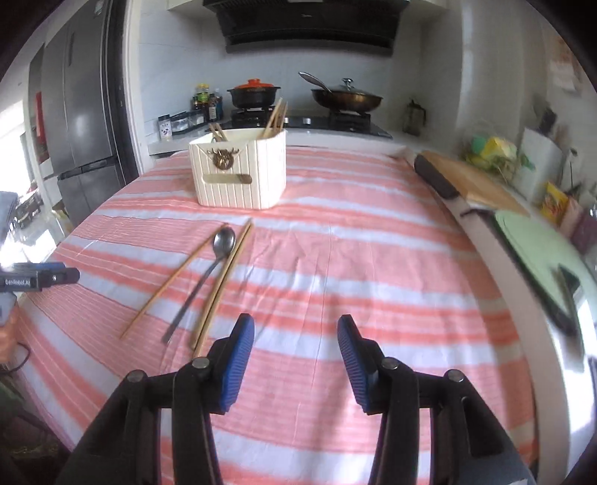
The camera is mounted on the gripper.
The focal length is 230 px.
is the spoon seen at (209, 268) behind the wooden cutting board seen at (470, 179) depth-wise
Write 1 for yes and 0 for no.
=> 0
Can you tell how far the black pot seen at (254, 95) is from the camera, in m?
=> Roughly 0.808 metres from the viewpoint.
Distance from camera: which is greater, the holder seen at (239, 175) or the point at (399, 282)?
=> The holder seen at (239, 175) is the farther one.
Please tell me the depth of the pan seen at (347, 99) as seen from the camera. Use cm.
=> It's 73.1 centimetres away.
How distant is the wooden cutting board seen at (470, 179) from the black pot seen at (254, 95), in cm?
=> Around 89.0 centimetres, point to point.
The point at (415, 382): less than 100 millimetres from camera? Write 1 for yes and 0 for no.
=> 1
